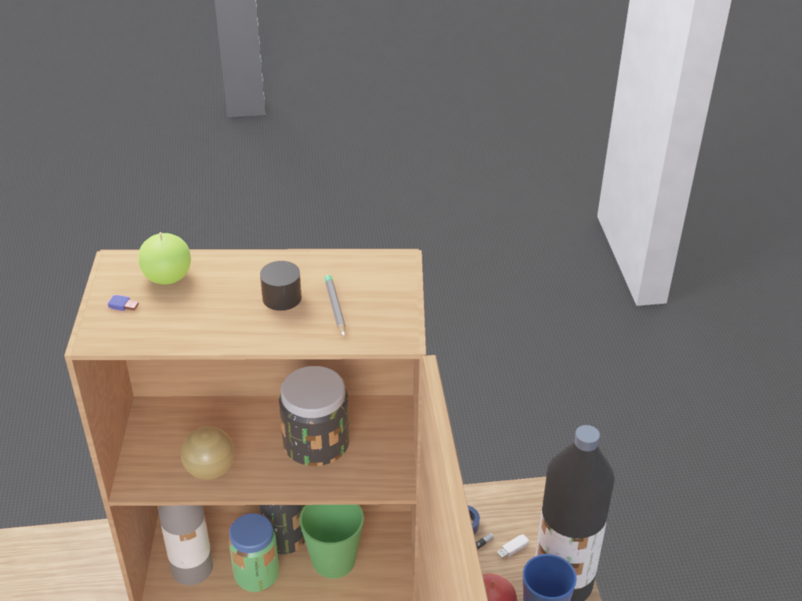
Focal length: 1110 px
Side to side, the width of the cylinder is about 0.05 metres.
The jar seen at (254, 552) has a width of 0.06 metres.
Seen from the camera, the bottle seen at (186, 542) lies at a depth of 1.53 metres.
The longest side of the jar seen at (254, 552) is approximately 0.11 metres.
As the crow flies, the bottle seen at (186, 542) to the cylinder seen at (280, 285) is 0.47 metres.
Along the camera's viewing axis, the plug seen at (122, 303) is 1.28 metres out.
